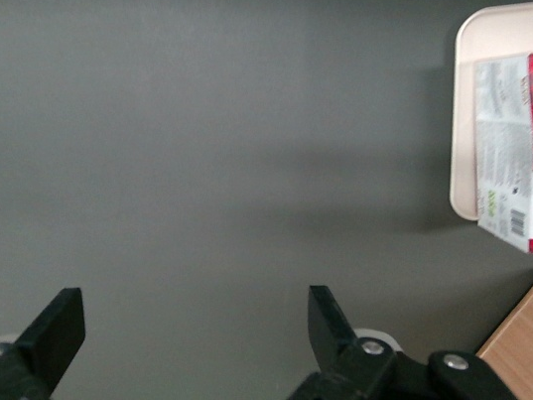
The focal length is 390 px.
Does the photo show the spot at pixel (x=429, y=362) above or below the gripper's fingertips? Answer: below
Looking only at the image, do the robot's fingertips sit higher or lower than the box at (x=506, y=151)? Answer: lower
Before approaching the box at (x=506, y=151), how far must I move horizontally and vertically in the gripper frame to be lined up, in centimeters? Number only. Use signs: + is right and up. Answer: 33.6, 2.5
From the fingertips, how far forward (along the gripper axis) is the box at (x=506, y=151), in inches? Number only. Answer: 10.8
